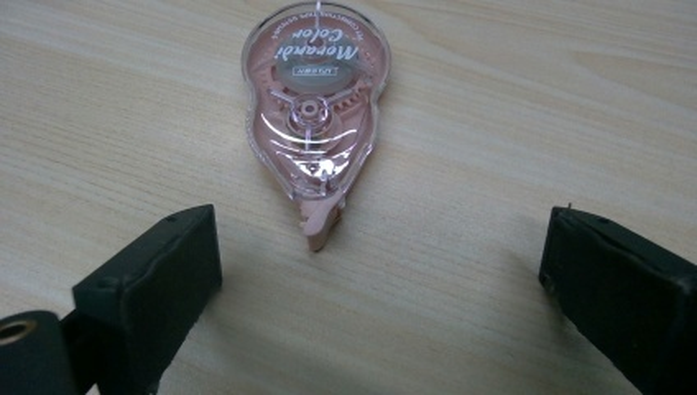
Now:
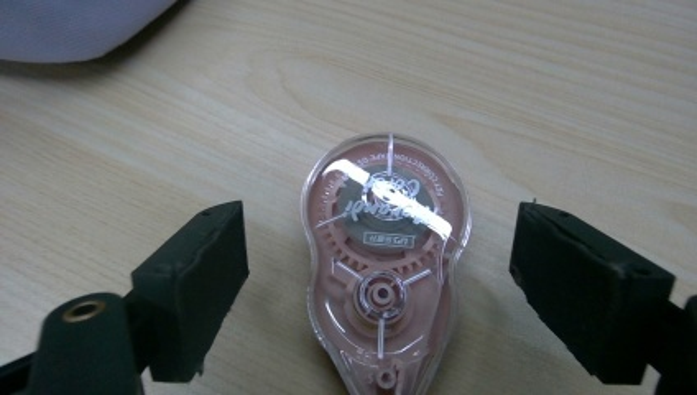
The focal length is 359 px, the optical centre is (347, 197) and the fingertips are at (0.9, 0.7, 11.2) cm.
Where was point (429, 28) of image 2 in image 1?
out of view
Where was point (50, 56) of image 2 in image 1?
out of view
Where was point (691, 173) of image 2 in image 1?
[593, 29]
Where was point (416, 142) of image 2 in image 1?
[342, 6]
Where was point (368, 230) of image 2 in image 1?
[296, 66]
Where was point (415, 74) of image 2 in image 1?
out of view
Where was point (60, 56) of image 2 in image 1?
out of view
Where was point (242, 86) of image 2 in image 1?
out of view
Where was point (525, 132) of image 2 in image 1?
[447, 8]
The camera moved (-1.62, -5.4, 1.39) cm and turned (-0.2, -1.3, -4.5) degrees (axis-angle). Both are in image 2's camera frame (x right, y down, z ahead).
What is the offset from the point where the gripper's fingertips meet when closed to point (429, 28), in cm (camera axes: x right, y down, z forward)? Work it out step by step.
Match in image 1: out of view, so can't triangulate
Estimated depth ≈ 16.8 cm
Right of the camera = (x - centre x) × depth / focal length = (429 - 347) × 16.8 / 359 = 3.8 cm
Down from the camera = (y - centre y) × depth / focal length = (28 - 197) × 16.8 / 359 = -7.9 cm
From the fingertips = (right, down, depth) - fingertips = (3.8, -7.9, 16.8) - (0.9, 0.7, 11.2) = (2.9, -8.6, 5.6) cm
Between the fingers? no
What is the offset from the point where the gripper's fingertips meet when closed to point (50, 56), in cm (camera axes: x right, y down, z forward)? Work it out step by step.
Match in image 1: out of view, so can't triangulate
Estimated depth ≈ 13.0 cm
Right of the camera = (x - centre x) × depth / focal length = (50 - 347) × 13.0 / 359 = -10.8 cm
Down from the camera = (y - centre y) × depth / focal length = (56 - 197) × 13.0 / 359 = -5.1 cm
From the fingertips = (right, down, depth) - fingertips = (-10.8, -5.1, 13.0) - (0.9, 0.7, 11.2) = (-11.7, -5.8, 1.8) cm
Between the fingers? no
